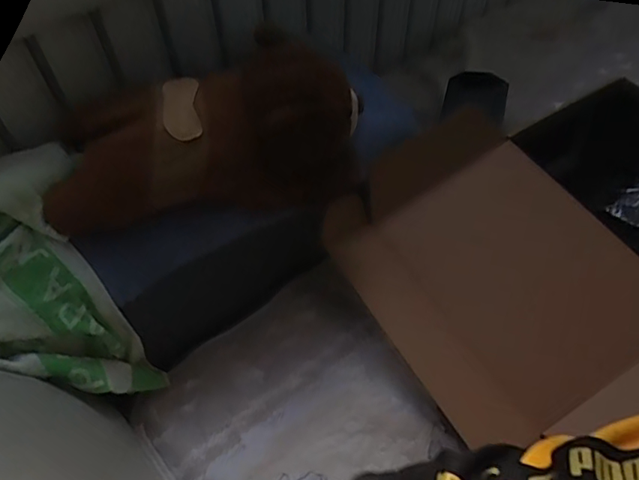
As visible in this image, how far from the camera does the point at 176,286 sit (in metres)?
0.731

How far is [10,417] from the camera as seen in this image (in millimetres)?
508

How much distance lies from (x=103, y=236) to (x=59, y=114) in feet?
0.601

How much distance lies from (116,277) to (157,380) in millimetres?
150

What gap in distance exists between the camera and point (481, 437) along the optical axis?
868 millimetres

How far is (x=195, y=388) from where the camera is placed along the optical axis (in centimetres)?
69.4

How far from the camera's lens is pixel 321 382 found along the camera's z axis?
68.3cm

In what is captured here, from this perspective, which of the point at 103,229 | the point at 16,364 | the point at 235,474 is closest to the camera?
the point at 16,364

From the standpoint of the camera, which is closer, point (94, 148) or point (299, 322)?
point (94, 148)

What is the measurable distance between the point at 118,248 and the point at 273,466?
0.340 metres

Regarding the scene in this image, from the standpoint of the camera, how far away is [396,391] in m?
0.667

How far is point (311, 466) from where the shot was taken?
2.031ft

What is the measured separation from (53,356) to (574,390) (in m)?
0.787

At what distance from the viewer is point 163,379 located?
2.242 feet

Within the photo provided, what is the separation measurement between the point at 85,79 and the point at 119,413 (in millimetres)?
441

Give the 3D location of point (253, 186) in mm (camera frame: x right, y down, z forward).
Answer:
(-88, -71, 693)

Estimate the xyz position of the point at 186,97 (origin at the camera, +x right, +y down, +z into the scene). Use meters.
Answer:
(-0.156, -0.168, 0.616)

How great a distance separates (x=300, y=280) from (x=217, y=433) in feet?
0.745

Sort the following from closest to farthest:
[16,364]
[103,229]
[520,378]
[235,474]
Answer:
[16,364], [235,474], [103,229], [520,378]

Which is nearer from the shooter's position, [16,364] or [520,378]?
[16,364]

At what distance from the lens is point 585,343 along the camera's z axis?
83.2 cm

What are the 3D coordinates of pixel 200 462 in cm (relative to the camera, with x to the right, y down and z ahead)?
(-14.3, 26.7, 62.9)

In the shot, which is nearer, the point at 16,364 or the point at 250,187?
the point at 16,364
